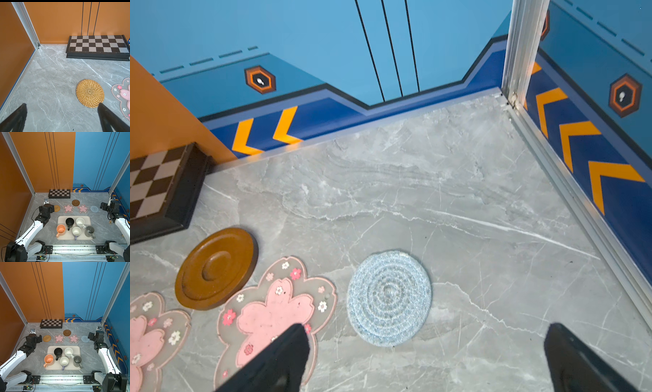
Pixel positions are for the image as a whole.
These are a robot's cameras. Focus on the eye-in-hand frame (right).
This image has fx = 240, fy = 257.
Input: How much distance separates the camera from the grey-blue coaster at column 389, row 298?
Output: Somewhere near 0.301 meters.
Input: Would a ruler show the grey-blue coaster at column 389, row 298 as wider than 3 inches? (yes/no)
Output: Yes.
